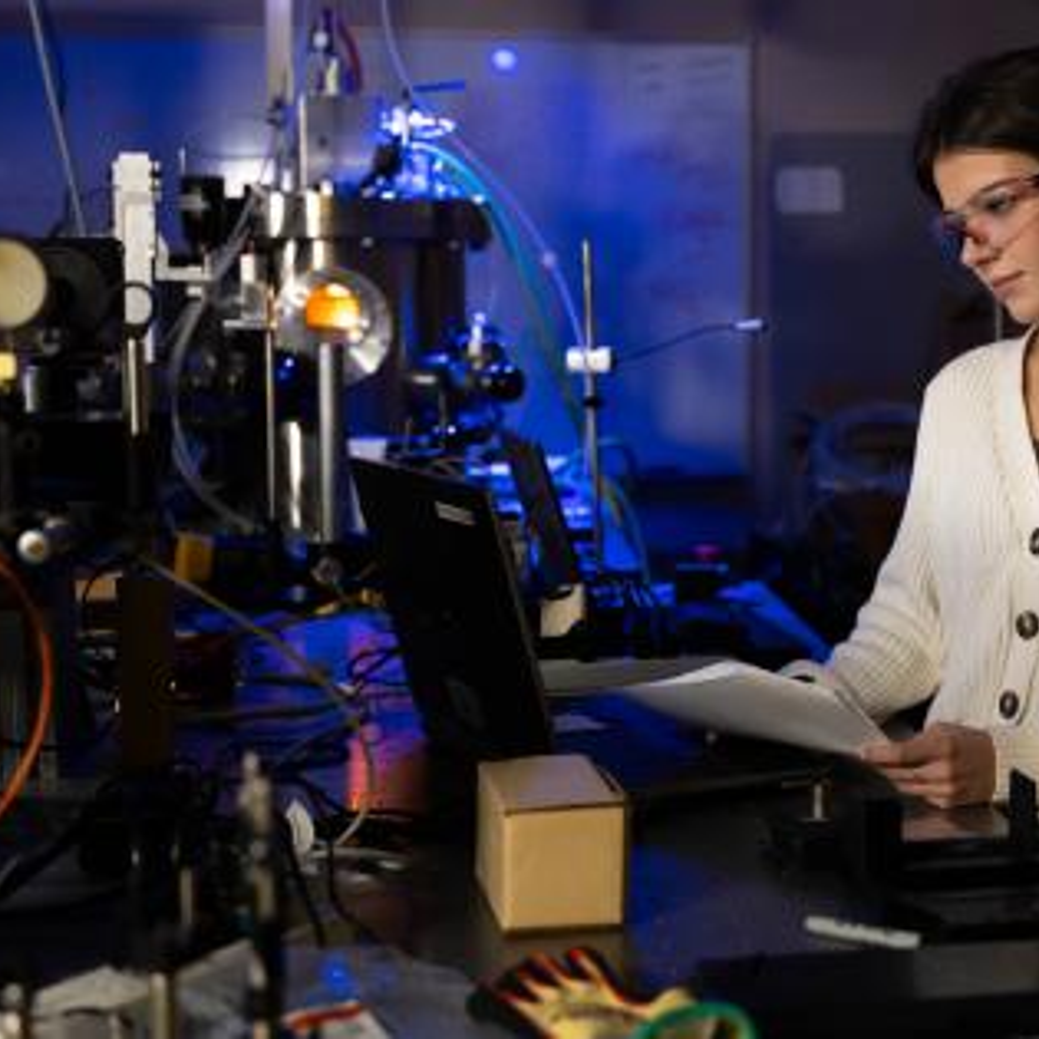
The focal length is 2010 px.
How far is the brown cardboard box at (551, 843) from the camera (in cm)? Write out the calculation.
Edges: (551, 754), (551, 931)
True span ≈ 11.2 cm
Apparent span = 931 − 754 = 177 px
Depth = focal length × true span / apparent span = 2010 × 11.2 / 177 = 127.2 cm
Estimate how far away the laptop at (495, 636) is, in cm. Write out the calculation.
Edges: (349, 461), (776, 785)
True span ≈ 43.9 cm
Apparent span = √((776 − 349)² + (785 − 461)²) = 536 px
Depth = focal length × true span / apparent span = 2010 × 43.9 / 536 = 164.6 cm
